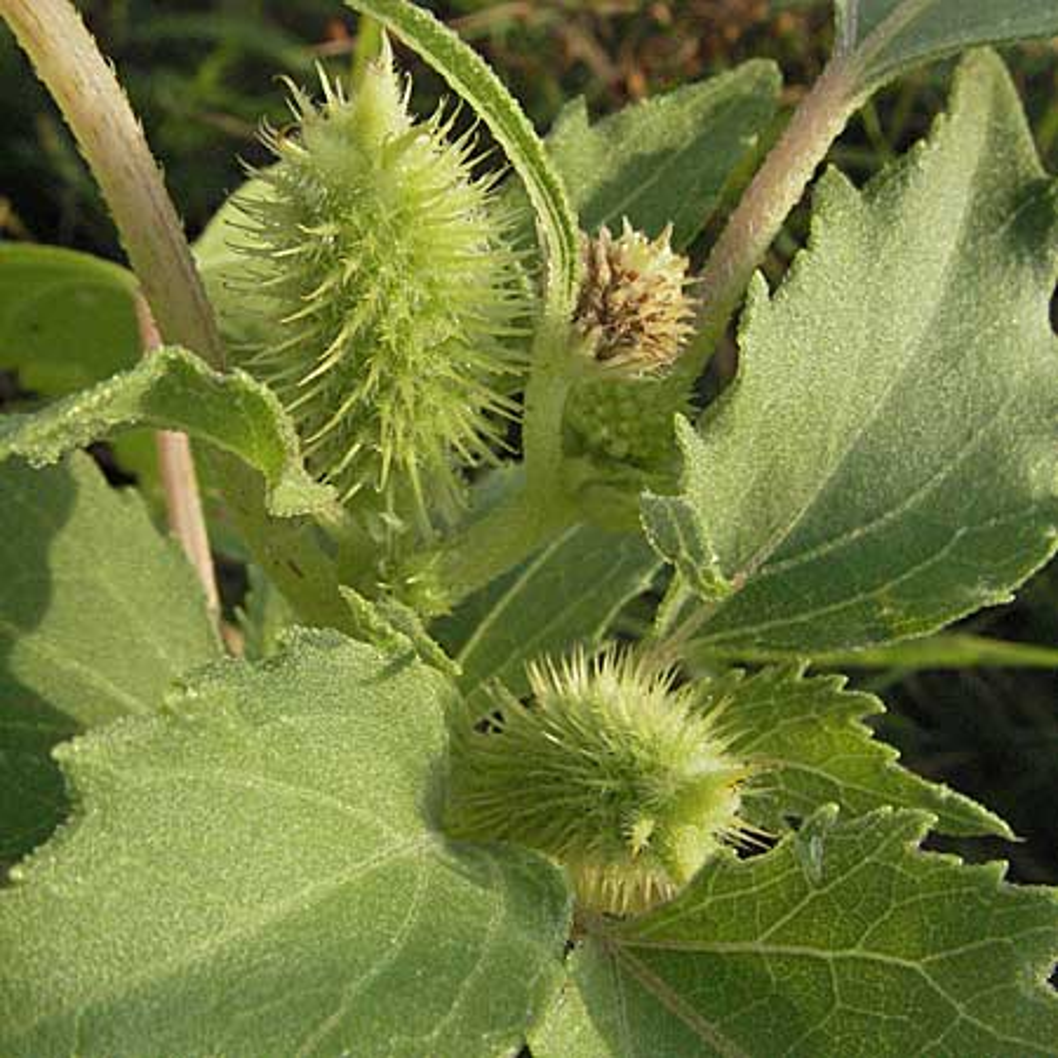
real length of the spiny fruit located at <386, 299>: 2.6 cm.
